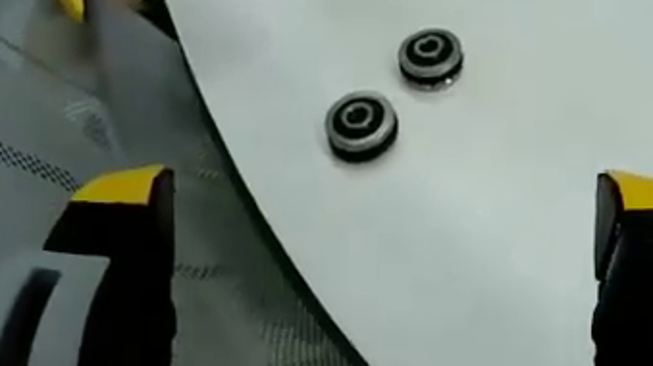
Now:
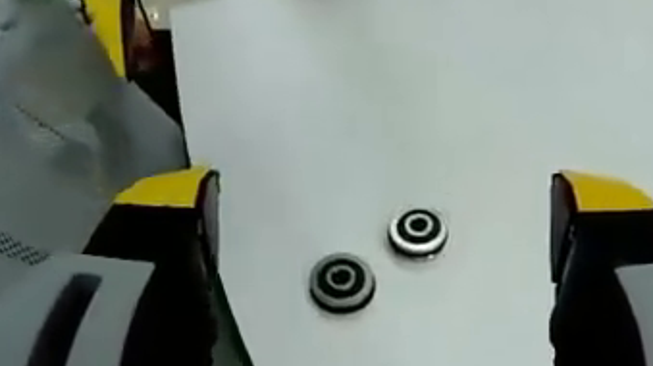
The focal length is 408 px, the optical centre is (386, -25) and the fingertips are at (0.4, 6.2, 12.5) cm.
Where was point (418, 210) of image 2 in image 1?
[427, 33]
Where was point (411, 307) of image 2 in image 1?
[439, 137]
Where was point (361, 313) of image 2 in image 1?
[385, 155]
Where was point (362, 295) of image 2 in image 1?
[383, 132]
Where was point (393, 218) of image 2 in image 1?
[402, 46]
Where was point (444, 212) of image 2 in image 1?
[453, 33]
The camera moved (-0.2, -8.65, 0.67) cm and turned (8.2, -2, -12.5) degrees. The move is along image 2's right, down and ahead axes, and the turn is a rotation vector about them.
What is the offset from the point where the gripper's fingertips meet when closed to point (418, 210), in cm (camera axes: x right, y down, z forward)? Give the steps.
In image 1: (427, 33)
Lens distortion: too large to triangulate
Estimated depth ~ 26.3 cm
Right of the camera ~ 2.4 cm
Down from the camera ~ 17.2 cm
From the fingertips = (right, down, depth) - fingertips = (2.4, 17.2, 26.3) - (0.4, 6.2, 12.5) = (2.0, 11.0, 13.8) cm
Would the fingertips close on that exact spot? no
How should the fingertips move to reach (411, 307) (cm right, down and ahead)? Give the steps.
In image 1: (439, 137)
Lens distortion: too large to triangulate
Estimated depth ~ 20.4 cm
Right of the camera ~ 1.6 cm
Down from the camera ~ 22.0 cm
From the fingertips = (right, down, depth) - fingertips = (1.6, 22.0, 20.4) - (0.4, 6.2, 12.5) = (1.2, 15.8, 7.9) cm
Would the fingertips close on that exact spot? no
